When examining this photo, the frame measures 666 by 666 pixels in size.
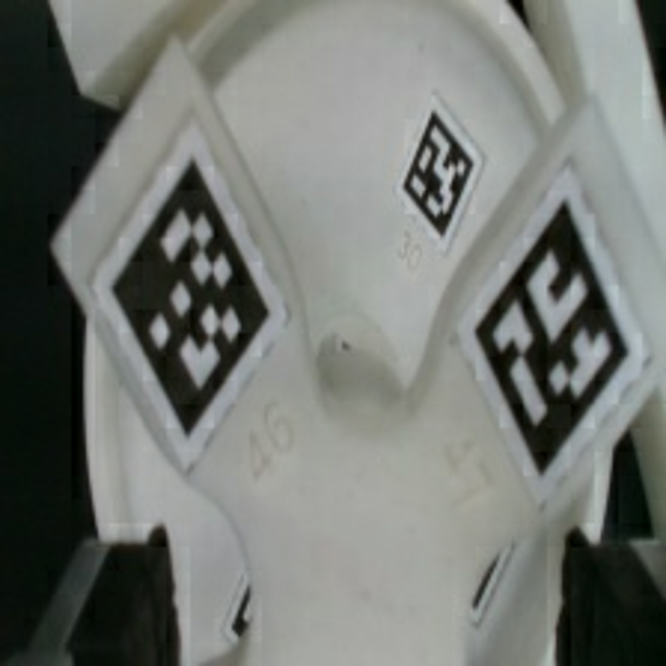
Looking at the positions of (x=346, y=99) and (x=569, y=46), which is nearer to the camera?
(x=569, y=46)

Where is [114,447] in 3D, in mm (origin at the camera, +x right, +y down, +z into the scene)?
(-88, 27, 186)

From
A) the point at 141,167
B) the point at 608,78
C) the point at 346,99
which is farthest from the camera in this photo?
the point at 346,99

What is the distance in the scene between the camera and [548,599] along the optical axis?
0.640 ft

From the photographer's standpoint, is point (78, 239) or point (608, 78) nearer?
point (78, 239)

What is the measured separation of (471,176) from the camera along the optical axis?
7.30 inches

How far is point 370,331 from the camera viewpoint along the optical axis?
19.0 centimetres

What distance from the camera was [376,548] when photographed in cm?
8.3

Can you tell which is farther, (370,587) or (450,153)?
(450,153)

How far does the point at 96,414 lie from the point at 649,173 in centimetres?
20.5

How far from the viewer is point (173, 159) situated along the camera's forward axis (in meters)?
0.077

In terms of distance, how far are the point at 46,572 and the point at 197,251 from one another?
0.568ft

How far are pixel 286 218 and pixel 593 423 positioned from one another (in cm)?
12.8

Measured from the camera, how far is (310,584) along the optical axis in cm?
8.3

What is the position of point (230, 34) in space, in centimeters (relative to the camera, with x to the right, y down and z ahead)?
(-4.0, -6.2, 17.7)

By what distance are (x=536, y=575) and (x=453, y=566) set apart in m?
0.134

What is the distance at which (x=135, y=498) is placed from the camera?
19.4 centimetres

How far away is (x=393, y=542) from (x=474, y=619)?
0.136m

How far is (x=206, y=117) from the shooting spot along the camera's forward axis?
0.077 m

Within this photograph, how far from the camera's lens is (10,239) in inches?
7.54

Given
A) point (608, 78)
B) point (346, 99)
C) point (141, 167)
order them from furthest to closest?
point (346, 99), point (608, 78), point (141, 167)

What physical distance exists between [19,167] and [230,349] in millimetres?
159

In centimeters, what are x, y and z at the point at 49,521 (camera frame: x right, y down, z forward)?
(-12.3, 4.7, 20.1)
